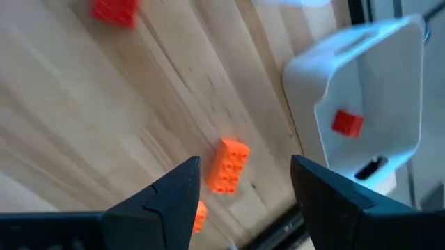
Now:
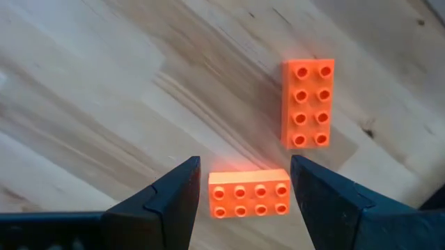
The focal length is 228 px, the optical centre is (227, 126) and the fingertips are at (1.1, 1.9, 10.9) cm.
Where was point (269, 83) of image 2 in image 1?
[210, 150]
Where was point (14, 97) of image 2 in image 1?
out of view
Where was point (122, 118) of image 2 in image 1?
[101, 154]
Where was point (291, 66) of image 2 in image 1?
[228, 148]
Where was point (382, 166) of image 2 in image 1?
[254, 205]
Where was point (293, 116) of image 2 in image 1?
[221, 176]
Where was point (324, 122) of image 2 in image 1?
[235, 182]
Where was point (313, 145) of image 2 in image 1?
[226, 193]
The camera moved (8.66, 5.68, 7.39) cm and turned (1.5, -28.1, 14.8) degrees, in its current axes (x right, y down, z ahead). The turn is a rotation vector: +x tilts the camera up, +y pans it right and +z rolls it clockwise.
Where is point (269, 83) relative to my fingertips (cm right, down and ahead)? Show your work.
In image 1: (210, 150)
Lens distortion: small
Without the rotation = (210, 150) rotated by (-1.5, 28.1, -14.8) degrees = (335, 147)
Shift in x = 335 - 269 = 66 px
Pixels from centre = 335 - 227 = 108 px
Depth = (focal length * move right - pixels from centre * move ahead) / shift = (228 * 8.66 - 108 * 7.39) / 66 = (1974.48 - 798.12) / 66 = 1176.36 / 66 = 17.8 cm
Right of the camera = (x - centre x) * depth / focal length = (269 - 227) * 17.8 / 228 = 3.3 cm
Down from the camera = (y - centre y) * depth / focal length = (83 - 126) * 17.8 / 228 = -3.4 cm
From the fingertips = (right, down, depth) - fingertips = (3.3, -3.4, 17.8) - (1.1, 1.9, 10.9) = (2.2, -5.3, 6.9) cm
Between the fingers? no
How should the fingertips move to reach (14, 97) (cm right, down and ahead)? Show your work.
In image 1: out of view, so can't triangulate
Depth by eye: about 17.3 cm
Right of the camera: about -16.4 cm
Down from the camera: about -2.2 cm
From the fingertips = (right, down, depth) - fingertips = (-16.4, -2.2, 17.3) - (1.1, 1.9, 10.9) = (-17.5, -4.1, 6.4) cm
Between the fingers? no
